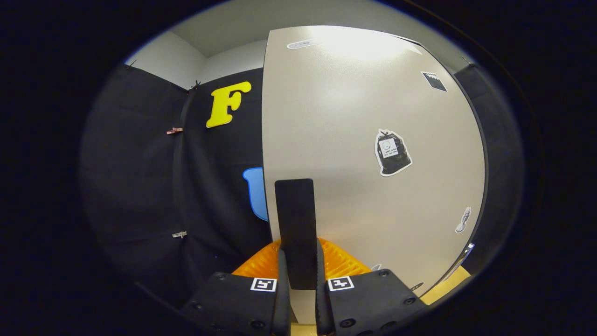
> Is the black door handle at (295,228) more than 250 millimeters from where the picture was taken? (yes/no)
No.
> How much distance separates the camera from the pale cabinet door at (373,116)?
Maybe 155 millimeters.
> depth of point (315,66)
Estimated at 158 millimeters.
